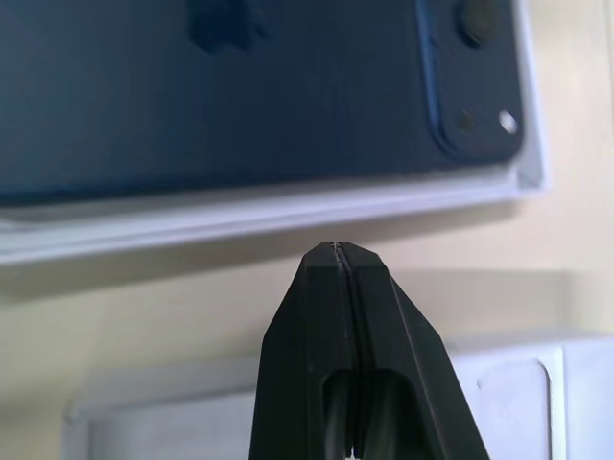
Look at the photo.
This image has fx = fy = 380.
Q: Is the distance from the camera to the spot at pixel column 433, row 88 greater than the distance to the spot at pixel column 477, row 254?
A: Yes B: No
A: B
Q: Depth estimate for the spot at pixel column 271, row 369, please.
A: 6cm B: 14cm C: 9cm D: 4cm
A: A
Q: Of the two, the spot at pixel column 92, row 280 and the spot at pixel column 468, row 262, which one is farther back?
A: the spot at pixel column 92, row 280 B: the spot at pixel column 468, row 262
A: B
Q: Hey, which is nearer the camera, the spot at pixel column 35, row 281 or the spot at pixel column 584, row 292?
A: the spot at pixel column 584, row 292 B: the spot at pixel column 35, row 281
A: B
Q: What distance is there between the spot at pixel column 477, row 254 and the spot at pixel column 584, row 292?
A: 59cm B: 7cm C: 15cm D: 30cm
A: B
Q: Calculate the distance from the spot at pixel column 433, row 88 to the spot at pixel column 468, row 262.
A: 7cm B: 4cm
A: A
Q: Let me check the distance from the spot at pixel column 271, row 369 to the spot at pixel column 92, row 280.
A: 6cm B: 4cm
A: A
